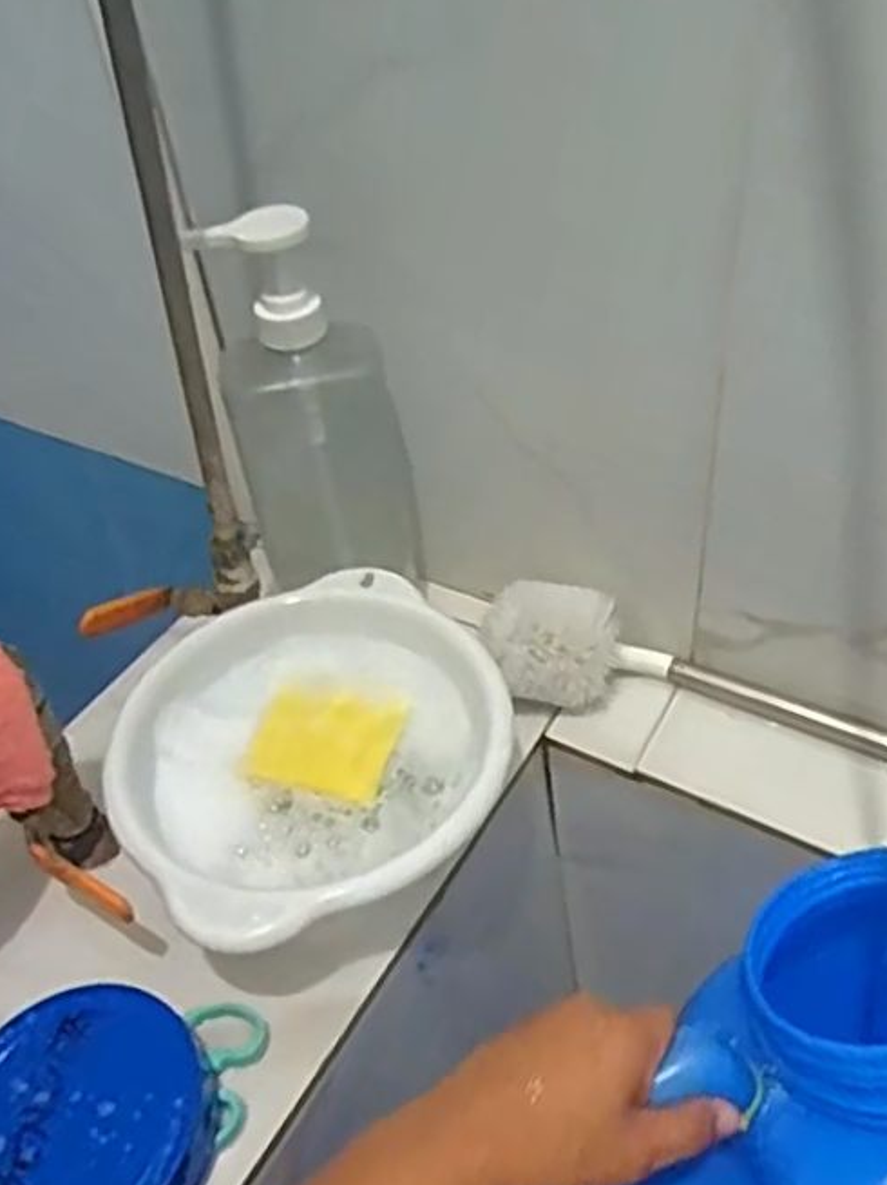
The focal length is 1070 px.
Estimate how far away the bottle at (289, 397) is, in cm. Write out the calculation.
Opposite edges: (258, 207), (352, 567)
Real size: about 20.8 cm
Size in pixels = sqrt((352 - 258)^2 + (567 - 207)^2) = 372 px
Distance from the camera = focal length * real size / size in pixels = 1070 * 20.8 / 372 = 59.8 cm
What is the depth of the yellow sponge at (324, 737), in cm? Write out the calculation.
Opposite edges: (257, 724), (392, 758)
Real size: about 7.6 cm
Size in pixels = sqrt((392 - 257)^2 + (758 - 724)^2) = 139 px
Distance from the camera = focal length * real size / size in pixels = 1070 * 7.6 / 139 = 58.5 cm
